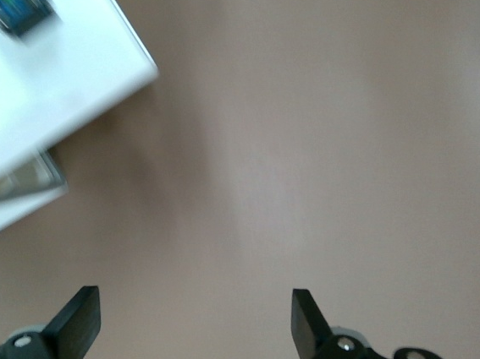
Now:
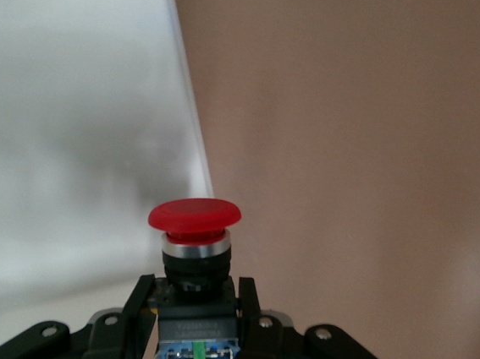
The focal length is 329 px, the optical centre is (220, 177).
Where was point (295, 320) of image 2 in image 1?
[291, 154]
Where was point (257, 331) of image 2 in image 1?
on the gripper
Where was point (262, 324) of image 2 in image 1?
on the gripper
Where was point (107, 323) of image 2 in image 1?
on the gripper
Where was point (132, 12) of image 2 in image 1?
out of view
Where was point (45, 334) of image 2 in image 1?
on the gripper
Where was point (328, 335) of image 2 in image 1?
on the gripper
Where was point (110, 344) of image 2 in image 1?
on the gripper
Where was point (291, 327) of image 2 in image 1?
on the gripper
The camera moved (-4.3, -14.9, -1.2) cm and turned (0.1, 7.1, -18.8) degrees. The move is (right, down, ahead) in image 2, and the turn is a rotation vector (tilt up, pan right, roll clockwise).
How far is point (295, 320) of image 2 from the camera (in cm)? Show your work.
In image 1: (291, 154)
Lens distortion: small
Without the rotation = (291, 154) rotated by (-0.1, -7.1, 18.8) degrees = (253, 172)
Disparity in y = 172 - 320 = -148 px
Pixels from centre = 172 - 177 = -5 px
Depth = (focal length * move down - pixels from centre * move ahead) / disparity = (329 * (-14.9) - (-5) * (-1.2)) / (-148) = (-4902.1 - 6) / (-148) = -4908.1 / (-148) = 33.2 cm
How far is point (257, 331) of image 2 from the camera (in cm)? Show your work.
In image 1: it moves with the camera, so can't triangulate
Estimated depth ≈ 11.1 cm
